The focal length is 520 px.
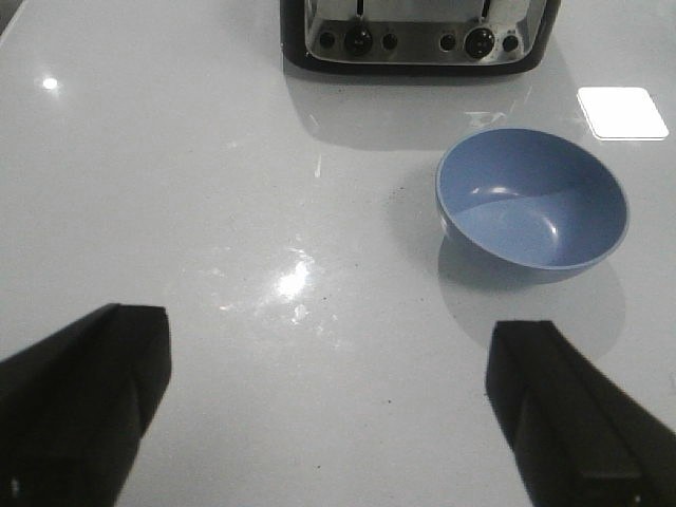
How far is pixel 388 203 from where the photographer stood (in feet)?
1.429

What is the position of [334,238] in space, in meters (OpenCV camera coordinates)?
(-0.004, 0.007, 0.412)

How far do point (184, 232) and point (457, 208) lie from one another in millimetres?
221

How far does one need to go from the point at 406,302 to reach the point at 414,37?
0.860 feet

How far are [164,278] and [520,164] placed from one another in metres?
0.294

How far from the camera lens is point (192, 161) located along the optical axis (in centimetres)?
46.0

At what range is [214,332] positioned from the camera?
0.360 meters

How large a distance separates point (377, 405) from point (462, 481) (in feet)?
0.212

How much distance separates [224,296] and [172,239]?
70 millimetres

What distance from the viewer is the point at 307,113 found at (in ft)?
1.648

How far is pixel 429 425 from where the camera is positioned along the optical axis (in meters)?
0.325

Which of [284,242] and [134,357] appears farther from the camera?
[284,242]

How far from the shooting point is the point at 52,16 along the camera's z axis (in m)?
0.594

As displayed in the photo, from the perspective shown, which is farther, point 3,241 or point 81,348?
point 3,241

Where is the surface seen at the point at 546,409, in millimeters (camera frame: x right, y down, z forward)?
(33, 28, 82)

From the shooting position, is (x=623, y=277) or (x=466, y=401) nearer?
(x=466, y=401)

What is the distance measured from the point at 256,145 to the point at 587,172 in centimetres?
27.9

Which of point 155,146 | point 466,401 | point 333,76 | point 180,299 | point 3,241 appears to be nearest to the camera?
point 466,401

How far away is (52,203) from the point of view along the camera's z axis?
1.405 feet

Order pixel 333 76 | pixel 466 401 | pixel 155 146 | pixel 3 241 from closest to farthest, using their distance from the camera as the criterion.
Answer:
pixel 466 401
pixel 3 241
pixel 155 146
pixel 333 76

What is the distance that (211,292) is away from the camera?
38.0cm

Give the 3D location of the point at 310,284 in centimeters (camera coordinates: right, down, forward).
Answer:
(-2.2, 4.1, 38.5)

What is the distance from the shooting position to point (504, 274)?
1.161 feet
